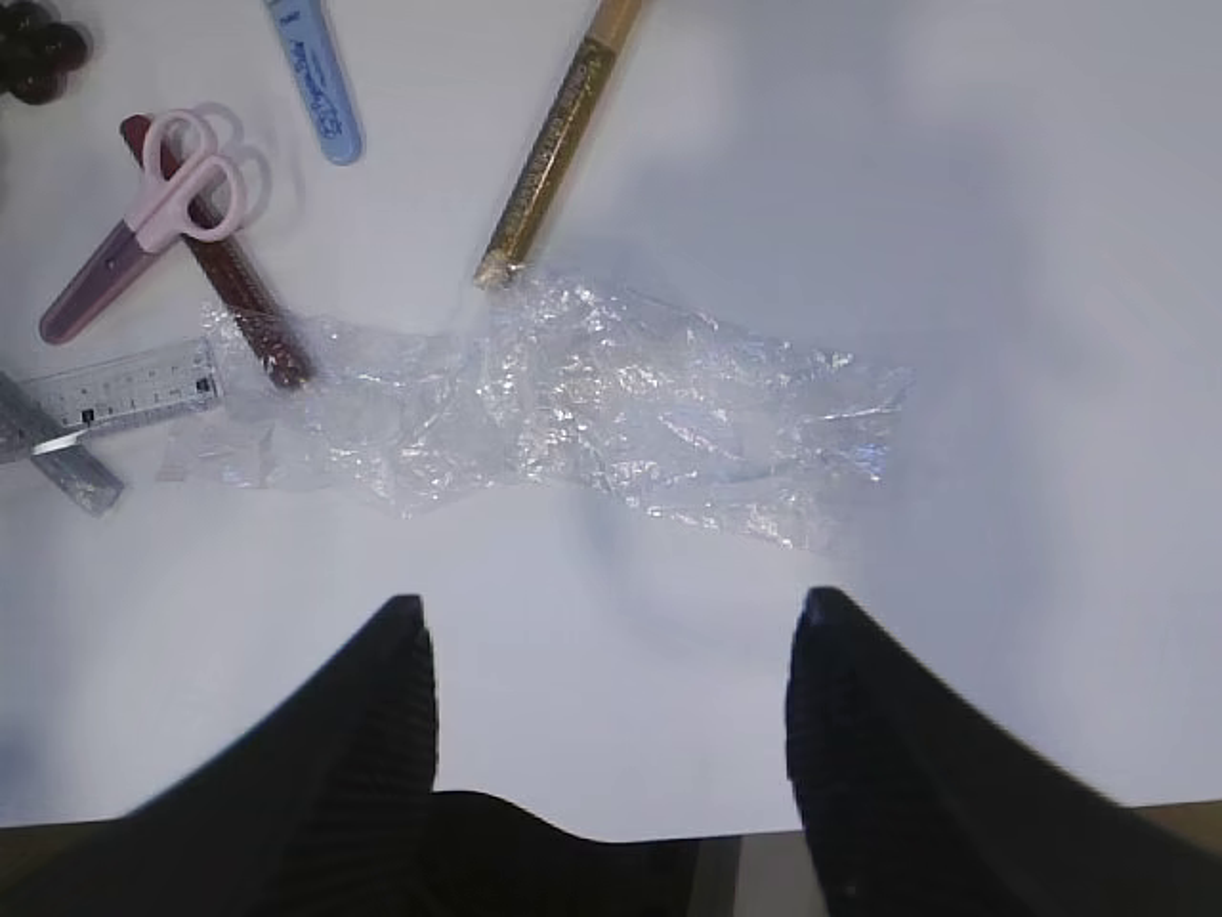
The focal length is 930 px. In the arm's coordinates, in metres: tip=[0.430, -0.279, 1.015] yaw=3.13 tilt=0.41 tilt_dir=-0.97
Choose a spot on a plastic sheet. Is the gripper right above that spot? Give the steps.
Plastic sheet: at (575, 402)
Going straight down, the gripper lands at: (744, 433)
Offset right in the picture ≈ -0.065 m
Offset up in the picture ≈ 0.010 m
Picture right, in the arm's axes = (cos(yaw), sin(yaw)) = (cos(3.13), sin(3.13)) = (-1.000, 0.012)
Picture up, in the arm's axes = (-sin(yaw), cos(yaw)) = (-0.012, -1.000)
Move = offset right · picture right + offset up · picture up = -0.065 · (-1.000, 0.012) + 0.010 · (-0.012, -1.000) = (0.065, -0.011) m
Target = tip + move = (0.430, -0.279) + (0.065, -0.011) = (0.495, -0.290) m
Length of the move = √(0.065² + (-0.011)²) = 0.066 m
Lined up (within 0.02 m)? 0.066 ≥ 0.02, so no
